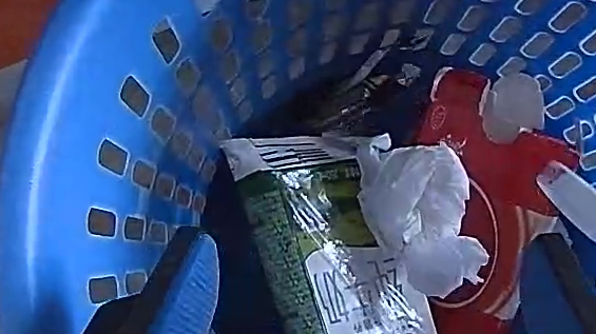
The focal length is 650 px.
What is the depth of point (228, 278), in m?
0.290
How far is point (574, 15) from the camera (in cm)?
26.1
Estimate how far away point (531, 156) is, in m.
0.309
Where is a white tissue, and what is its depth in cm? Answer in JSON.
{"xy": [411, 187], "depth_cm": 29.6}
